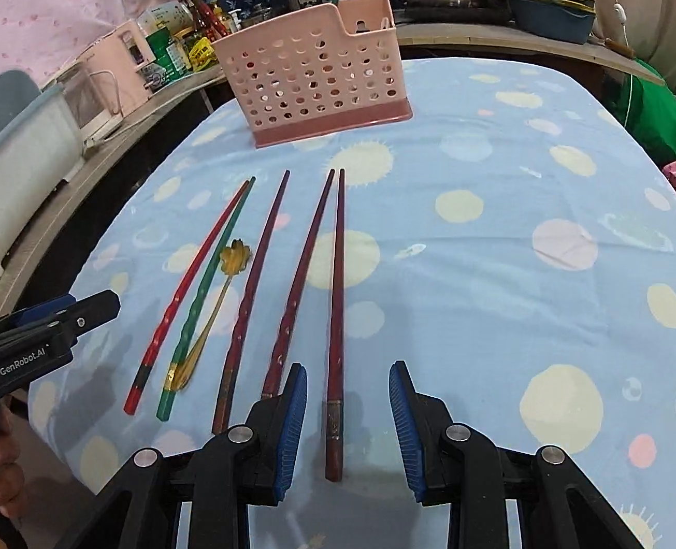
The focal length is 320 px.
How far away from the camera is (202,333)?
0.205m

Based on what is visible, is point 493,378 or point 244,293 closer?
point 493,378

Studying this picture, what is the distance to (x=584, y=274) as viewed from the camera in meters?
0.155

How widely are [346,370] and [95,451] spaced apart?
0.208 meters

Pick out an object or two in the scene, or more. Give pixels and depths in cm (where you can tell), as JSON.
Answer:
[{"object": "green bag", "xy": [657, 106]}, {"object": "red chopstick", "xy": [185, 287], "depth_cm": 23.8}, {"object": "pink perforated utensil holder", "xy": [317, 84], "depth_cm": 29.4}, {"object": "gold flower-bowled spoon", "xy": [226, 277], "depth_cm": 23.2}]

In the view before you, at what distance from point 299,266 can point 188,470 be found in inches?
6.35

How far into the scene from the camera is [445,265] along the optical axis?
7.37 inches

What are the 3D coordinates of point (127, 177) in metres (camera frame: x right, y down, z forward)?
(-0.472, -0.223, 0.584)

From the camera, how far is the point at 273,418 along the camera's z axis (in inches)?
3.42

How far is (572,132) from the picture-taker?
0.247 metres

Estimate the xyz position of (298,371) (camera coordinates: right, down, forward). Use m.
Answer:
(-0.015, 0.036, 0.114)

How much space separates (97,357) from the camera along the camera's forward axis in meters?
0.221

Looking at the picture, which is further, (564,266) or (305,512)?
(564,266)

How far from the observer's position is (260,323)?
0.648ft

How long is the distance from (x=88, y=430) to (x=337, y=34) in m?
0.411

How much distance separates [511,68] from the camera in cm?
39.6

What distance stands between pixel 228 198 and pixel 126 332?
0.532ft

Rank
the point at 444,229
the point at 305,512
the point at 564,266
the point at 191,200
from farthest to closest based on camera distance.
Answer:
the point at 191,200 → the point at 444,229 → the point at 564,266 → the point at 305,512
